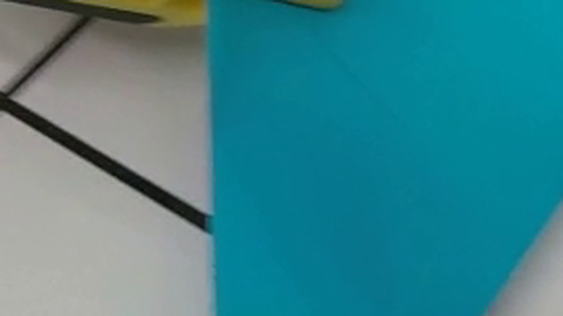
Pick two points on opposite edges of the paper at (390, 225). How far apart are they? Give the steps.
Real size ≈ 7.1 cm
Edge pixels: (209, 93), (494, 300)
Size in the image = √((494 - 209)² + (300 - 93)²) = 352 px
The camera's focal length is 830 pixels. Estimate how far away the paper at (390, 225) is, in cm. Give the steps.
Distance from the camera = focal length · real size / size in the image = 830 · 7.1 / 352 = 16.7 cm
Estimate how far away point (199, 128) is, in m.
0.198
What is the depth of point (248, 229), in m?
0.154
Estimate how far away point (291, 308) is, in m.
0.154
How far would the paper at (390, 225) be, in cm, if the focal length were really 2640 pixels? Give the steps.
Distance from the camera = focal length · real size / size in the image = 2640 · 7.1 / 352 = 53.2 cm
